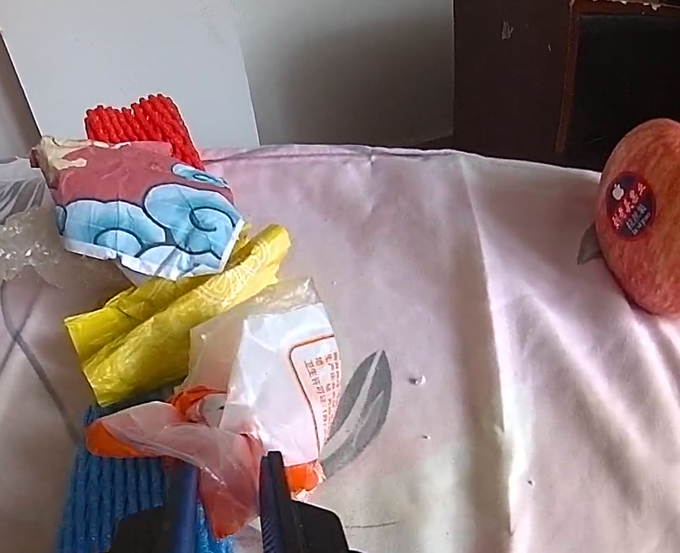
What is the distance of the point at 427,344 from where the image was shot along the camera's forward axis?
193mm

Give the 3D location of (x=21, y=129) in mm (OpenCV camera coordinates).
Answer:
(-434, -225, 598)

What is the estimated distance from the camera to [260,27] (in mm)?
816

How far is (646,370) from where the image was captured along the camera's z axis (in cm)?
17.5

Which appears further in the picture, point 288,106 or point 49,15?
point 288,106

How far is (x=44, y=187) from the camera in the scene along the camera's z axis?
0.275 meters

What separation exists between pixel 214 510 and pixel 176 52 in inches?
23.05

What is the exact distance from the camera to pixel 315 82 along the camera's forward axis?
0.937m

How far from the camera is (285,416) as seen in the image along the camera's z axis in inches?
5.24

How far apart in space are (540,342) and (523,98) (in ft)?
1.529

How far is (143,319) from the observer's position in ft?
0.598

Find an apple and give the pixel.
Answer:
(677, 217)

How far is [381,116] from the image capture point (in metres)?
1.063

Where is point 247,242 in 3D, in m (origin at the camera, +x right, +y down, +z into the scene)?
(-0.036, -0.013, 0.196)

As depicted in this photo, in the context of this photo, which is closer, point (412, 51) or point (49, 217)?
point (49, 217)

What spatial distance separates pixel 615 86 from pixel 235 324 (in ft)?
2.046

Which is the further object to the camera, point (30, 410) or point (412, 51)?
point (412, 51)

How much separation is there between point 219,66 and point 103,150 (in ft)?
1.526
